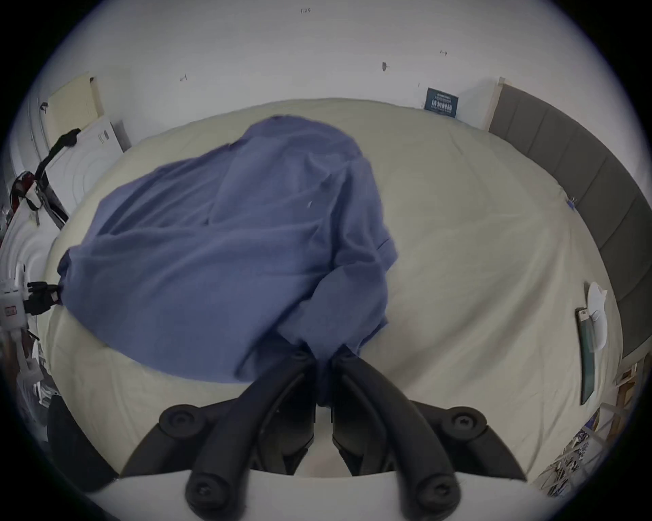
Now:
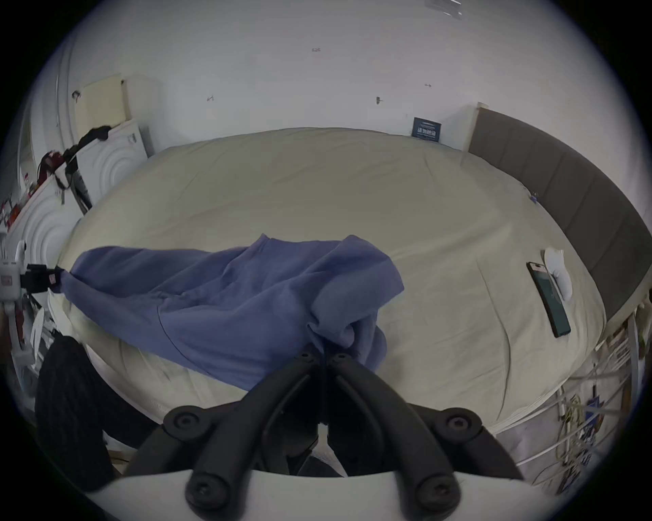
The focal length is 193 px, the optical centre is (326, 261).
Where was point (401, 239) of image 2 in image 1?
[452, 317]
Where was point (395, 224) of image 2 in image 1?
[441, 282]
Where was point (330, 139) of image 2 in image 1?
[327, 113]
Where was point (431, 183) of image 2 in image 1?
[473, 184]
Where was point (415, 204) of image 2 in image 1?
[464, 227]
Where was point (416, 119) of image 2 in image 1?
[429, 90]
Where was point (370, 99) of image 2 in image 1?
[373, 65]
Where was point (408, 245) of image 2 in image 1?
[461, 329]
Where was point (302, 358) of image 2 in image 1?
on the gripper
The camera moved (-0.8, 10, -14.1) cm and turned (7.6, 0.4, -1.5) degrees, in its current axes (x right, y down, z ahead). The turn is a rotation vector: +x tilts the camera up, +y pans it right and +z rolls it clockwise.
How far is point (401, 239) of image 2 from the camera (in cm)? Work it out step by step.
Match in image 1: (452, 317)
Lens distortion: too large to triangulate
Depth ≈ 27.0 cm
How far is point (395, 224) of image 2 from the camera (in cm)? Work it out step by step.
Match in image 1: (441, 282)
Lens distortion: too large to triangulate
Depth ≈ 29.2 cm
